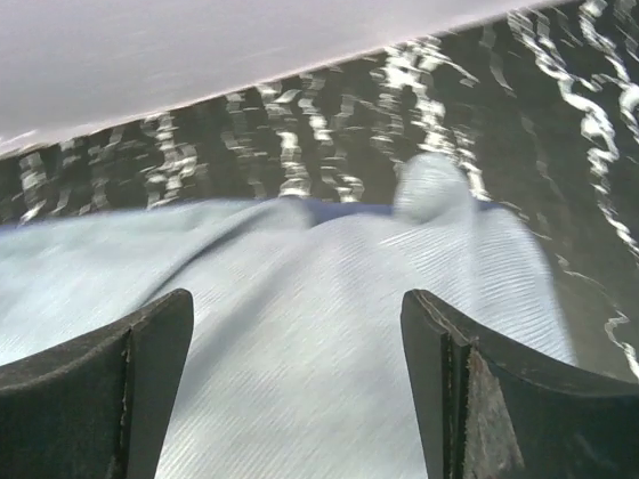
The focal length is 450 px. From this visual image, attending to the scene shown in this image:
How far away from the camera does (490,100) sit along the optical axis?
43.1 cm

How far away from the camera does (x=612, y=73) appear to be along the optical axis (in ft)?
1.376

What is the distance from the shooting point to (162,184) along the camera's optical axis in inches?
18.00

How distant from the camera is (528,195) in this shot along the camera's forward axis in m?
0.398

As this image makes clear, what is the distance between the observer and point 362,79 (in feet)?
1.508

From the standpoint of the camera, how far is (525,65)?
436mm

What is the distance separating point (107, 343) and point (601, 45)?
20.00 inches

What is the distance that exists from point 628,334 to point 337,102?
1.083ft

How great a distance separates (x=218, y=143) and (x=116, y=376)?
0.400 m

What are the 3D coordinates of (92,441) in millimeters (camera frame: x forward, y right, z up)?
(79, -40, -36)

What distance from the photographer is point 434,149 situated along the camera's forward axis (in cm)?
42.4

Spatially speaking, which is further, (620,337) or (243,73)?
(243,73)

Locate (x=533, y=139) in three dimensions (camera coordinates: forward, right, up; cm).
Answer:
(41.2, 19.7, 9.2)

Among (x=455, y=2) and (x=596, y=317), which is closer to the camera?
(x=596, y=317)

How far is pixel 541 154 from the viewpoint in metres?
0.407

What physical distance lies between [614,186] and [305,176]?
0.276 metres

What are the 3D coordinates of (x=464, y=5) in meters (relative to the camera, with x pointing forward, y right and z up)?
(0.439, 0.142, 0.230)

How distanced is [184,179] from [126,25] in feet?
0.475

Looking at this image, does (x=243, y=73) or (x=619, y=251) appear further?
(x=243, y=73)

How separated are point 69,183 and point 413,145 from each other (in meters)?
0.359

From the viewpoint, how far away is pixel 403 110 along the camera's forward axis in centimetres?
44.2
